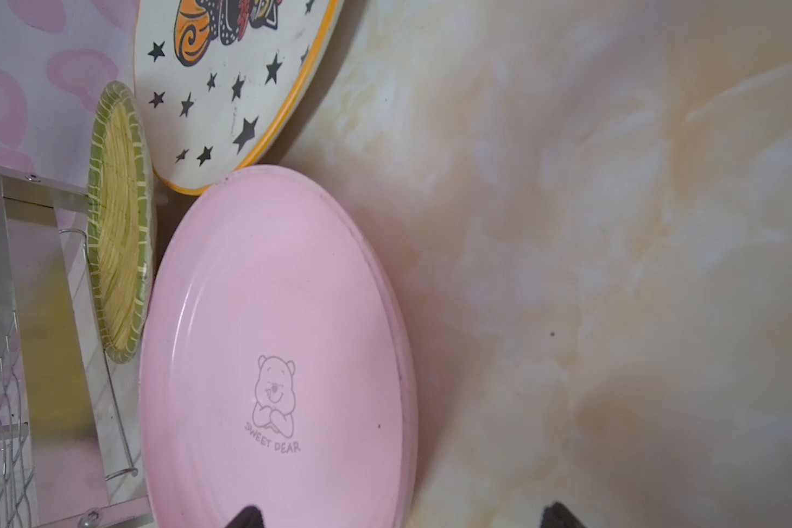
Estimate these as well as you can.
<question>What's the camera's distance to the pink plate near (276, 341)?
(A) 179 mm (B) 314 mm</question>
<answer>A</answer>
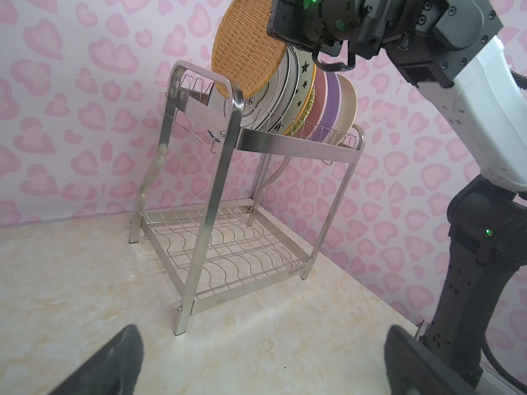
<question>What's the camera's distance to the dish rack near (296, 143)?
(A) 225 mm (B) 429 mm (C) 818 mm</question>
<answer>B</answer>
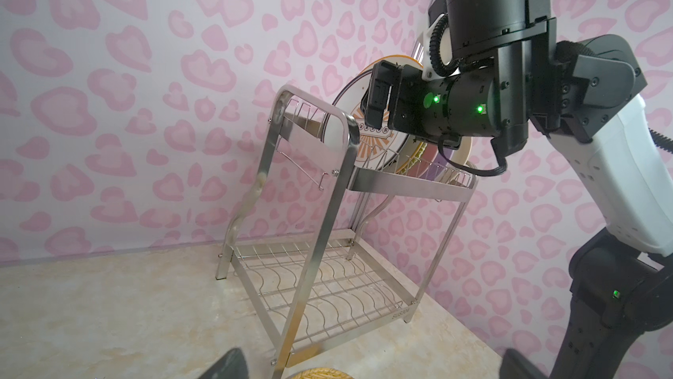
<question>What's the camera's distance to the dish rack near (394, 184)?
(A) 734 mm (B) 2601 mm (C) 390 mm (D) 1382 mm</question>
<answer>C</answer>
